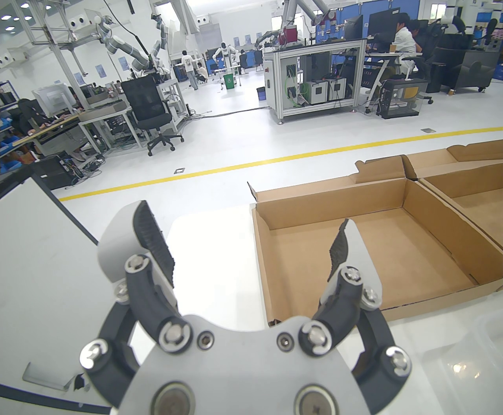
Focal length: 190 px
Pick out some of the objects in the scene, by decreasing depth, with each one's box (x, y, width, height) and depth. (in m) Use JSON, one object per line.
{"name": "green trash bin", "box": [224, 73, 11, 17], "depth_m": 5.253}
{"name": "blue bin", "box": [257, 87, 9, 14], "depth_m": 3.886}
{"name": "computer monitor", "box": [32, 83, 44, 34], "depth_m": 2.921}
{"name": "black office chair", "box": [121, 75, 63, 81], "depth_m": 2.764}
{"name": "black computer tower", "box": [30, 152, 48, 38], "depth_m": 2.533}
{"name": "black office chair", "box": [401, 56, 33, 48], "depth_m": 2.482}
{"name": "computer monitor", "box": [344, 15, 19, 25], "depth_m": 2.457}
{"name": "white desk", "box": [364, 52, 58, 60], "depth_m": 2.366}
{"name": "black computer tower", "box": [378, 79, 50, 40], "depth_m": 2.347}
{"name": "computer monitor", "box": [368, 7, 32, 37], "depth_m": 2.246}
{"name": "white desk", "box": [167, 205, 336, 210], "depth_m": 0.348}
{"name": "open cardboard box", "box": [252, 156, 251, 165], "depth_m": 0.295}

